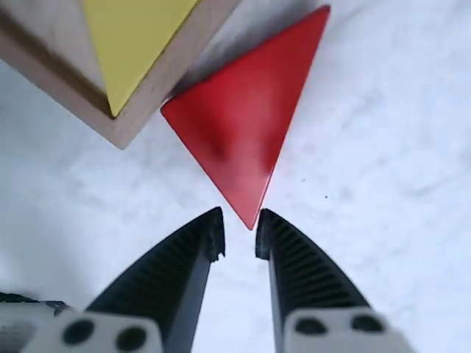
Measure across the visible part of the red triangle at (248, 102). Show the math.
True span ≈ 3.9 cm
Opposite edges: (194, 83), (291, 118)
Span in the image = √((291 − 194)² + (118 − 83)²) = 103 px
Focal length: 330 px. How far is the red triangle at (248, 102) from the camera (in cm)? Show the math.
Depth = focal length × true span / span in the image = 330 × 3.9 / 103 = 12.5 cm
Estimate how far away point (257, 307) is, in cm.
19.8
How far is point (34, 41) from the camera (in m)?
0.128
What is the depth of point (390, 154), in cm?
14.1
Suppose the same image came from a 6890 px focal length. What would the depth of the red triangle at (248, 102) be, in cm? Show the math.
Depth = focal length × true span / span in the image = 6890 × 3.9 / 103 = 260.9 cm
